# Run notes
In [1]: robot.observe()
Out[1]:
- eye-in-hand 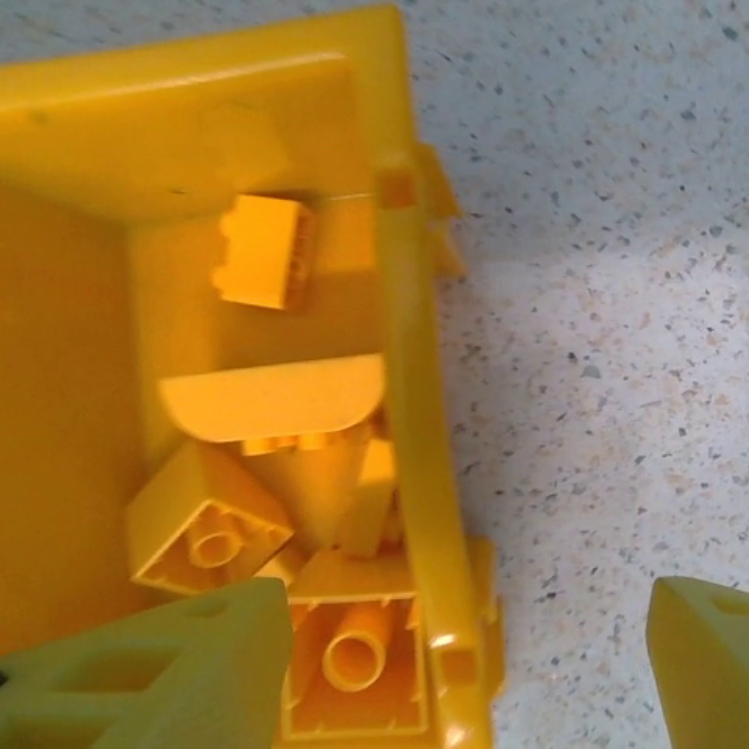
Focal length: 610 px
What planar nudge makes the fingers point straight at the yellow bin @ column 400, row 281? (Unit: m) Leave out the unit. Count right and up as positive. (-0.012, 0.039)
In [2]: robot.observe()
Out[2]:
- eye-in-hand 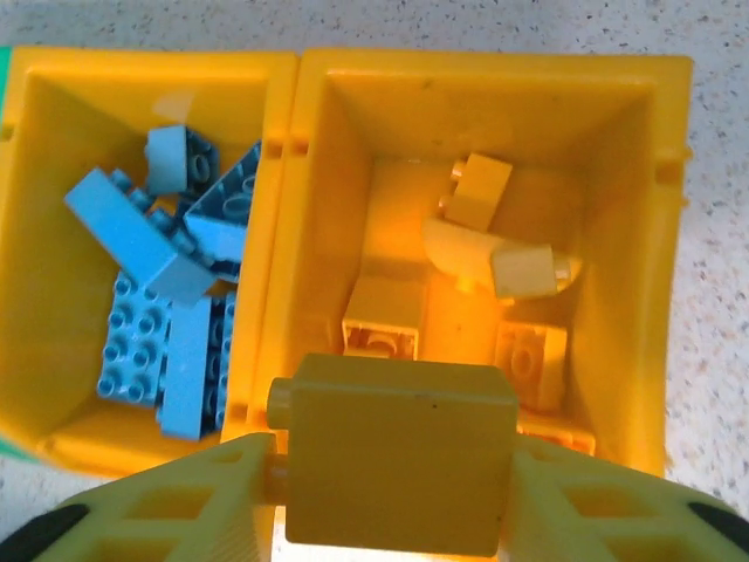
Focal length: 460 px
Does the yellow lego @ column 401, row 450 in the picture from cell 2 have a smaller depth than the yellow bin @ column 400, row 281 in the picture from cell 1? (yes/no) yes
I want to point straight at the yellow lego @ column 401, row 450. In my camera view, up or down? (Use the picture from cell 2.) up
